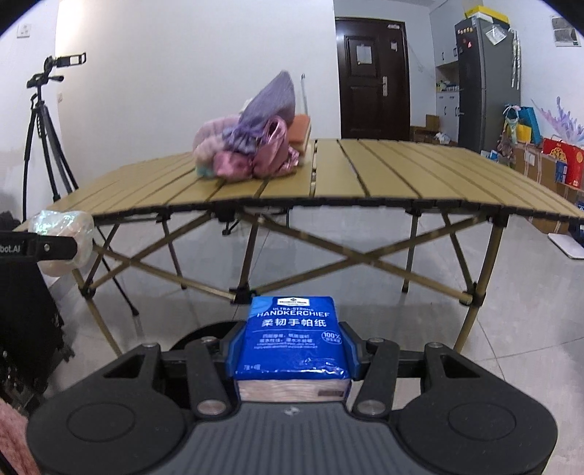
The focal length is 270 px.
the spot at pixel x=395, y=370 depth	0.073 m
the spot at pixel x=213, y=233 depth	1.383 m
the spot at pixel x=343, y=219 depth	1.421 m
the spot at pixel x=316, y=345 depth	0.108 m
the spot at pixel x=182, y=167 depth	0.526 m
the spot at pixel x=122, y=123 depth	1.746 m
